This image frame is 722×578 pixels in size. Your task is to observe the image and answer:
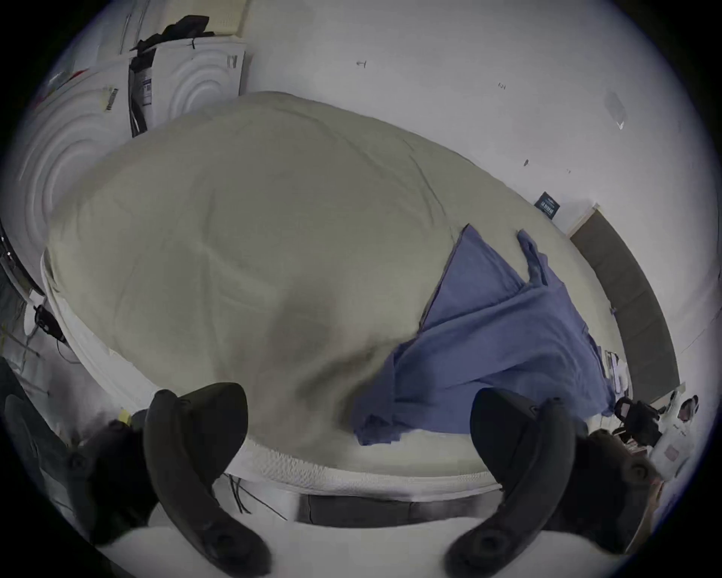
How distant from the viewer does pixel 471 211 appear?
41.6 centimetres

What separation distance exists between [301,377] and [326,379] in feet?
0.066

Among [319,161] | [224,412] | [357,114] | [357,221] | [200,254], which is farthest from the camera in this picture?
[357,114]

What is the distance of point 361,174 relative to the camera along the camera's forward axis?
343mm

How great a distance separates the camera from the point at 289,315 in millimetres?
175

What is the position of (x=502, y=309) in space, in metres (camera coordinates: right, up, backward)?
(0.196, -0.028, -0.254)

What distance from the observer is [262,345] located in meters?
0.155

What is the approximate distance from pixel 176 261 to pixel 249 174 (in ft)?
0.585

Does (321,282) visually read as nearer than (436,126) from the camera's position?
Yes

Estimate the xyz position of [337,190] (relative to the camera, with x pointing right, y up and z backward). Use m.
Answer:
(-0.035, 0.148, -0.294)

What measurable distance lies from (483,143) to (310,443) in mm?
1270

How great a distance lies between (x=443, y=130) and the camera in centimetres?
80.9

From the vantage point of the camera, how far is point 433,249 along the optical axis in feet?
0.927

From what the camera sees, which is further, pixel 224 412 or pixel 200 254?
pixel 200 254

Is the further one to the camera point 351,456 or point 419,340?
point 419,340

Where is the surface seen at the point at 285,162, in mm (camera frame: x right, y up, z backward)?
(-127, 215, -305)

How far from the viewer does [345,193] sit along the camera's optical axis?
0.966ft

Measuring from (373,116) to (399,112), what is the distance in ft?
0.433

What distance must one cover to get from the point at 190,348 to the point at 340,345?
12.9 centimetres

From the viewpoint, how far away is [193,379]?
122 millimetres

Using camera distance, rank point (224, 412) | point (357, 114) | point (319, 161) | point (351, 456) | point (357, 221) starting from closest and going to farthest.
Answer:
point (224, 412) < point (351, 456) < point (357, 221) < point (319, 161) < point (357, 114)

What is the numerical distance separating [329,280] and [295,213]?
0.105 metres

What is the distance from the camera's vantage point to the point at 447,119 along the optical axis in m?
0.761
